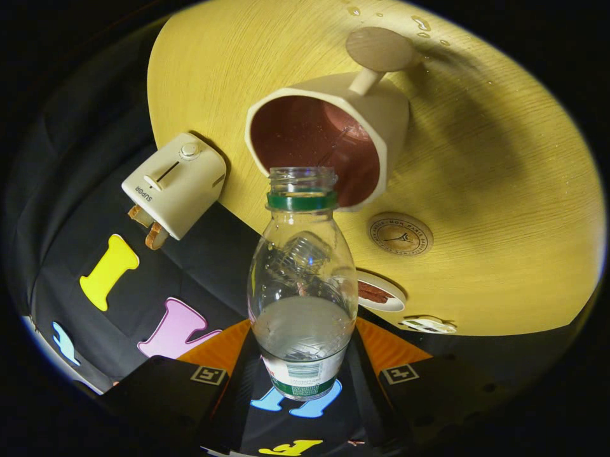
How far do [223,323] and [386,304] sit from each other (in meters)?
0.45

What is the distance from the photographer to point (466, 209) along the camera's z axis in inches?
6.52

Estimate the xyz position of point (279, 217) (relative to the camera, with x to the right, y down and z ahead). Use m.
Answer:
(-0.011, -0.006, 0.091)

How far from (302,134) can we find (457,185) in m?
0.15

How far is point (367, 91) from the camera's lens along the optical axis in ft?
0.23

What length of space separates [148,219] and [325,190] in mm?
385

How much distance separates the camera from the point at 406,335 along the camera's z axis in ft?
2.30

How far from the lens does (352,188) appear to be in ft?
0.40

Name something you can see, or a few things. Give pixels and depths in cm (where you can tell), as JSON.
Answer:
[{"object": "cream toaster", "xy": [174, 185], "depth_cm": 26.4}, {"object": "yellow tabletop", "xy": [499, 190]}, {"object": "round coaster", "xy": [399, 233], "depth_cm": 25.8}, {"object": "cup", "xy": [333, 137], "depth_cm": 16.2}, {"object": "bottle", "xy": [303, 285], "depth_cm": 8.6}]

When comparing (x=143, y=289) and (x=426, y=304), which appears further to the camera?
(x=143, y=289)

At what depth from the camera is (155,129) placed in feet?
1.14

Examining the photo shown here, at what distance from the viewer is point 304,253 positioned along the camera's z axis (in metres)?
0.09

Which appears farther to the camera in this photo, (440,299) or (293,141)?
(440,299)

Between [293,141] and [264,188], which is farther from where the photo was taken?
[264,188]

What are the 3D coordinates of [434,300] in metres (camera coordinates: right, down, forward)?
(0.278, 0.174, 0.356)

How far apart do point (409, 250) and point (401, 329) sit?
648 mm

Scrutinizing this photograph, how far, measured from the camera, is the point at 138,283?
0.47 m

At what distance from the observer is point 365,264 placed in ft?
1.30
